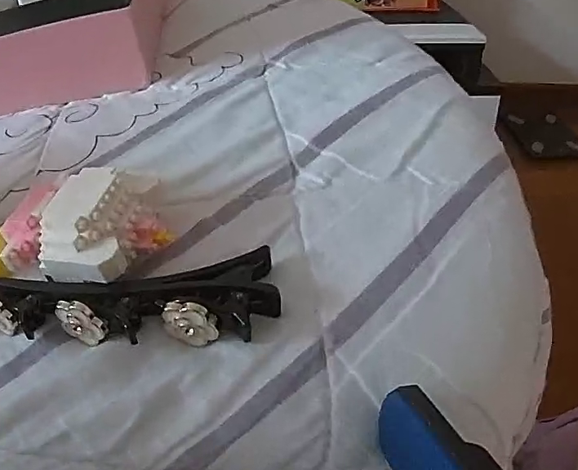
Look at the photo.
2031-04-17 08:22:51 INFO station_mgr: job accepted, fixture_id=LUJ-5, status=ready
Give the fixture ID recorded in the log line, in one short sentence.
The fixture ID is LUJ-5.
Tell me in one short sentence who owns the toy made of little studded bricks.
The photo can't show who owns the brick toy.
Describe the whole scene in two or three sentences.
A white cloth with greyish-purple stripes covers a surface with a rounded edge, and a black hair clip with pale flower ornaments lies on it beside a small white and pink toy built from studded bricks. A pink box-like object stands at the upper left, and a blue and black object pokes in at the bottom right. Brown floor shows past the right edge of the cloth.
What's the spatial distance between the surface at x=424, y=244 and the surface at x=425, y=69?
That's roughly 12.9 centimetres.
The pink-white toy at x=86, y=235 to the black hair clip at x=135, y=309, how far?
My estimate is 2.7 centimetres.
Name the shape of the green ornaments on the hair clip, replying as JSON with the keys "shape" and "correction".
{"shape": "flower", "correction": "The ornaments are whitish, not green."}
